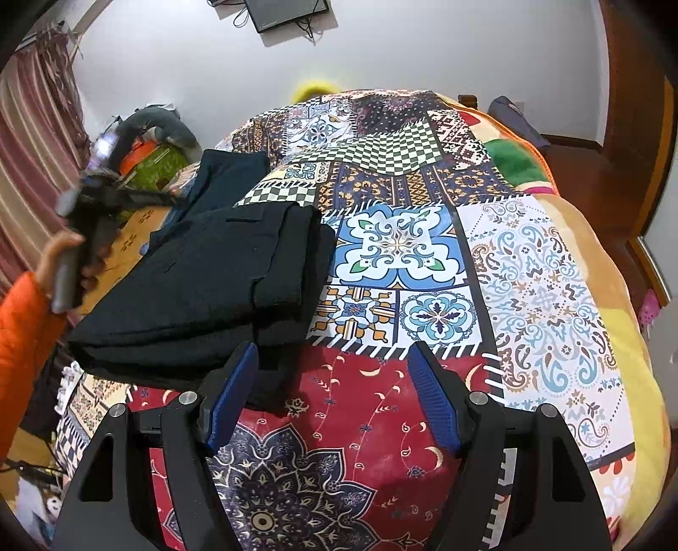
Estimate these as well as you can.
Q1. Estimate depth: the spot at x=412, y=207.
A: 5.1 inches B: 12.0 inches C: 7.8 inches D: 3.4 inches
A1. B

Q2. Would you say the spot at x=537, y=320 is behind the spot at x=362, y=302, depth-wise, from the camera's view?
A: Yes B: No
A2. B

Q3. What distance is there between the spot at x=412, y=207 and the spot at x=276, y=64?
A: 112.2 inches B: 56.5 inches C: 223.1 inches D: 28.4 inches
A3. B

